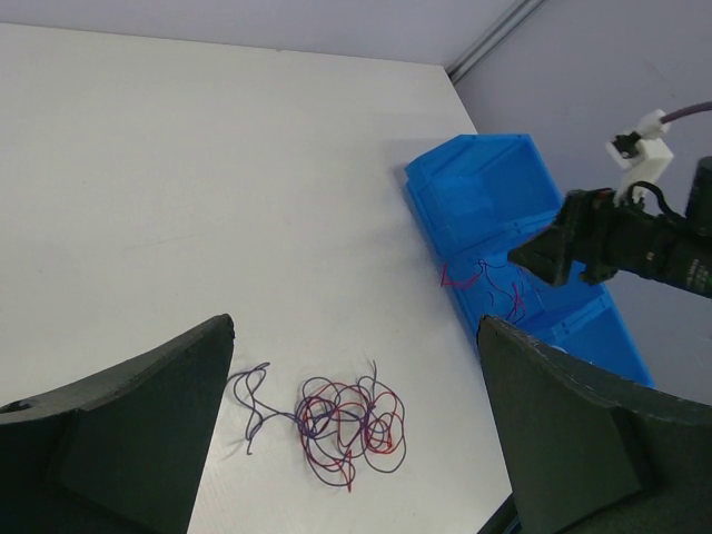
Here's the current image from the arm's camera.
I want the one farther from the camera, the spot at x=552, y=366 or the spot at x=207, y=324.
=> the spot at x=207, y=324
What's the z-distance of the spot at x=56, y=22 from the camera?
=> 44.7 centimeters
Checking: how far is the spot at x=348, y=118 from my camera right now?
=> 66.2 centimeters
Tell me which of the spot at x=191, y=149 and the spot at x=651, y=359 is more distant from the lens.
=> the spot at x=651, y=359
